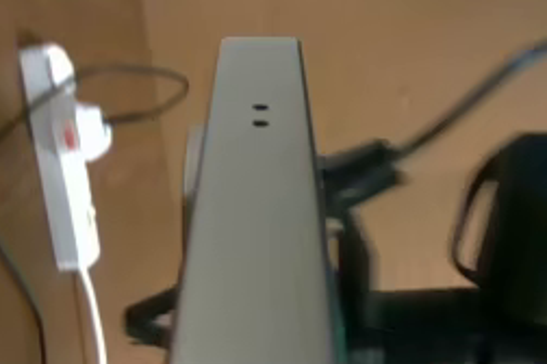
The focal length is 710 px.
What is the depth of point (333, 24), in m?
1.017
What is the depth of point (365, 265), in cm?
30.1
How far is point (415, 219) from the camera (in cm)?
103.0
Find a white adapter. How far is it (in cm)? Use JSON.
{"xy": [70, 131], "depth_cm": 63.2}
